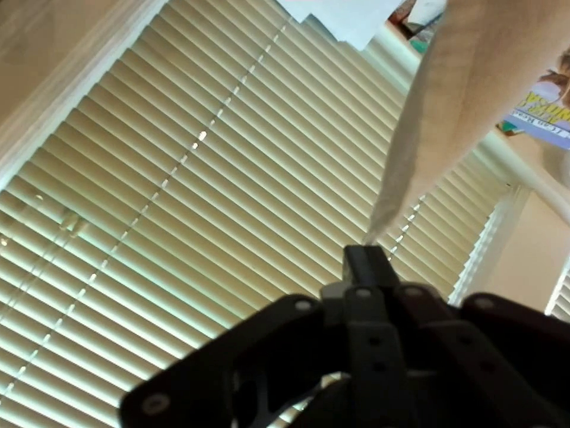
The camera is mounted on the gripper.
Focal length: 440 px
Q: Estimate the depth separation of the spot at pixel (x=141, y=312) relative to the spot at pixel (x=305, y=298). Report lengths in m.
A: 0.383 m.
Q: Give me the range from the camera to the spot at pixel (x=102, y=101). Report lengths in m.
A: 0.503 m.
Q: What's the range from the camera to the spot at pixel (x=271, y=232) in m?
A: 0.568 m.
